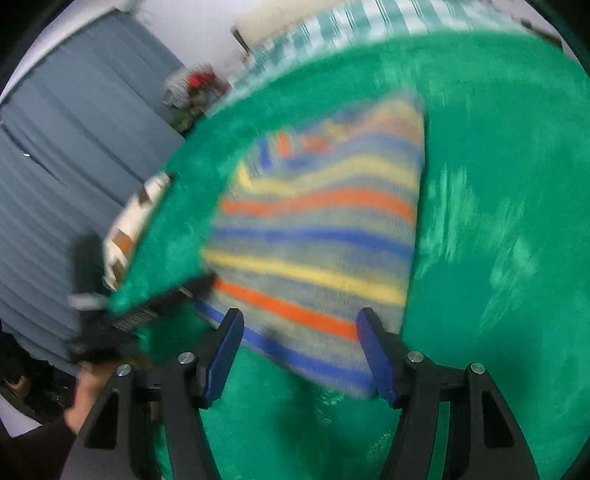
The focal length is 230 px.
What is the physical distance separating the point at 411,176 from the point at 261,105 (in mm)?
566

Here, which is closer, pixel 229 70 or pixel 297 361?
pixel 297 361

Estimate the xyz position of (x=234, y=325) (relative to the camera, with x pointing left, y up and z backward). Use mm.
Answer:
(30, -34, -99)

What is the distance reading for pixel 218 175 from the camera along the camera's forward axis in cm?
40.1

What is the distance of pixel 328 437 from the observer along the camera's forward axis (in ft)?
0.34

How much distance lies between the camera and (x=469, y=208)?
123 mm

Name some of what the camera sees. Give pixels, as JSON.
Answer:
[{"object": "grey-blue curtain", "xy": [55, 166]}]

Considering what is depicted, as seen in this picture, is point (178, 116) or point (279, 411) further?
point (178, 116)

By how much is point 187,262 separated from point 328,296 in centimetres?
25.1

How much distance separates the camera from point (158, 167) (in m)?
1.54

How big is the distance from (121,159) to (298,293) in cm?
195.5

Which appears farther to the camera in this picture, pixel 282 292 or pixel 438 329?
pixel 282 292

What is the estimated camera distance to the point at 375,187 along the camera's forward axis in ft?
0.46

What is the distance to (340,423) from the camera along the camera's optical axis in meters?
0.11

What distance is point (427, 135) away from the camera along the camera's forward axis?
172 millimetres

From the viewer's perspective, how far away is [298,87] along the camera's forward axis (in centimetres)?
45.7

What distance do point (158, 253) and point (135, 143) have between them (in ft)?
5.41

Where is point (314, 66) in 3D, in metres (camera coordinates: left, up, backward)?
(-0.050, 0.584, -0.537)
